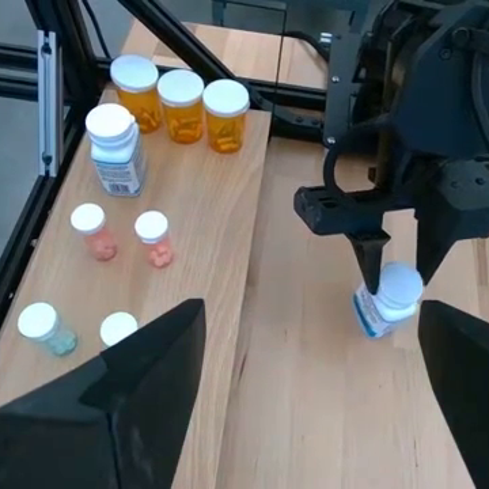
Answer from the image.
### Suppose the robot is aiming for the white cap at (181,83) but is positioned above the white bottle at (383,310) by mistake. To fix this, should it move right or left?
left

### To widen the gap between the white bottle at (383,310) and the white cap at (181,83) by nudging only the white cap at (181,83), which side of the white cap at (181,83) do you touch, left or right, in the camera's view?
right

